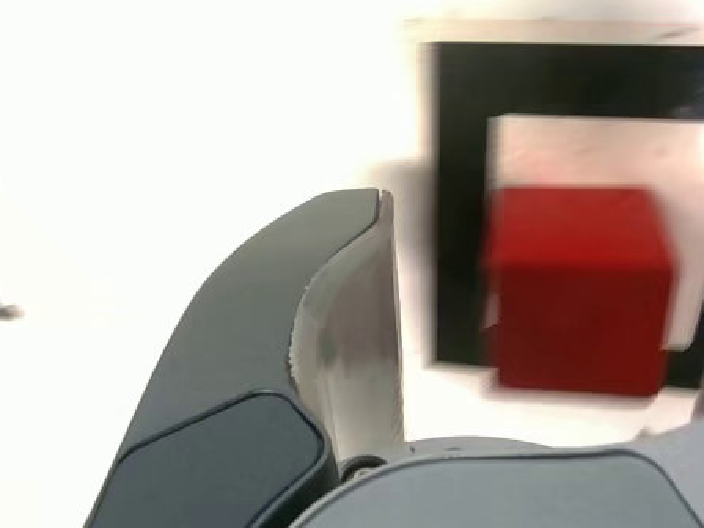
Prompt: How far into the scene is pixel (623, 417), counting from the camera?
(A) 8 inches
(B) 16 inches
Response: A

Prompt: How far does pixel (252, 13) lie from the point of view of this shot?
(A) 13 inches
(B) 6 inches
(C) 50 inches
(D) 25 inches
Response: B

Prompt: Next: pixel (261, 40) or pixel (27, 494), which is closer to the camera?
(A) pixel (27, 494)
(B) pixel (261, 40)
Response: B

